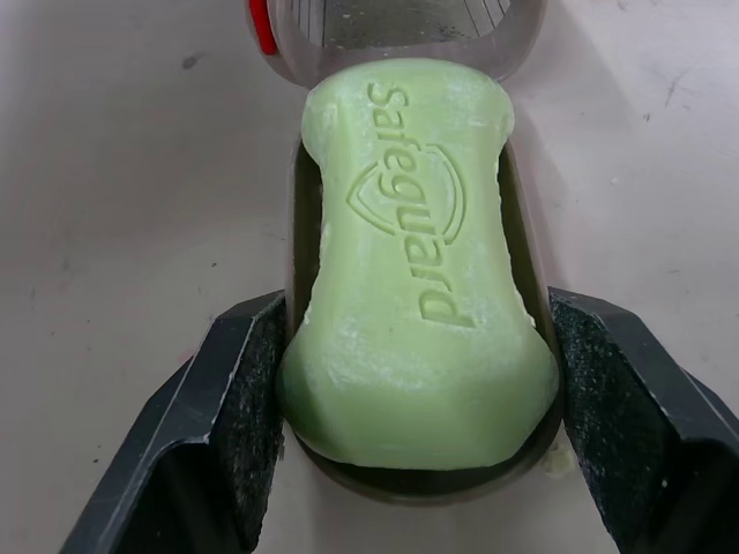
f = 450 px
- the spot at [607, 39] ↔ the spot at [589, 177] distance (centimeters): 5.8
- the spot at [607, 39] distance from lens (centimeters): 14.6
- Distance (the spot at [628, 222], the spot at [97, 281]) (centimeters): 13.7
